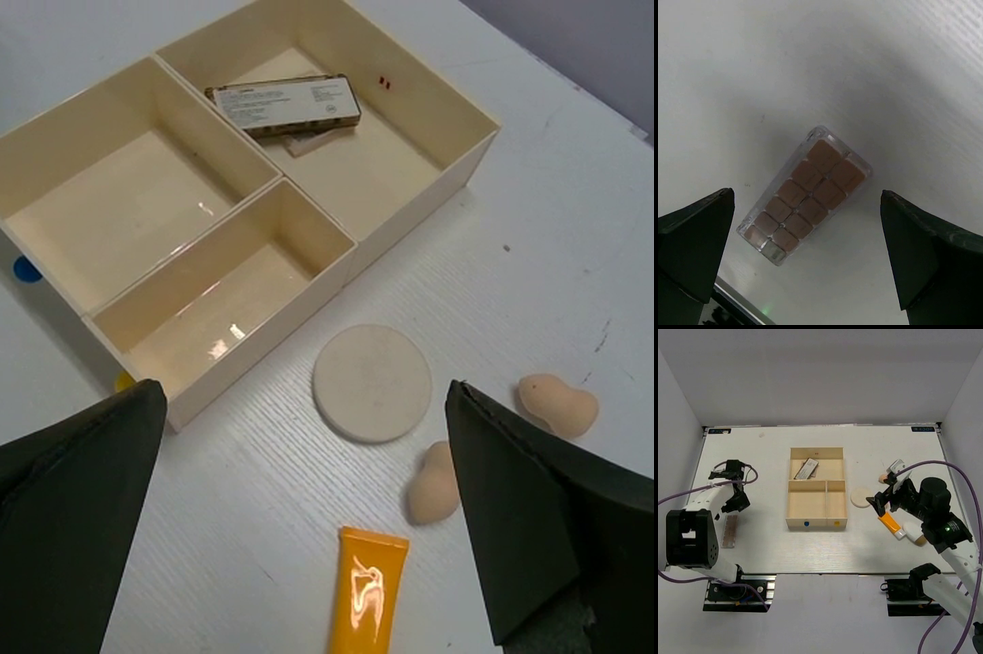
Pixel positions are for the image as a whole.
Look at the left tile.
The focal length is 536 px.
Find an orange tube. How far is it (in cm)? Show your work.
Pixel: (366, 596)
Edges: (335, 589), (396, 594)
Apparent size = √((396 − 335)² + (594 − 589)²) = 61 px
Actual size ≈ 3.9 cm
Distance from the camera = focal length × actual size / apparent size = 536 × 3.9 / 61 = 34.3 cm
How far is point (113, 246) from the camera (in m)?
0.413
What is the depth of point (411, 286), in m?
0.438
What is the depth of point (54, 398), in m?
0.367
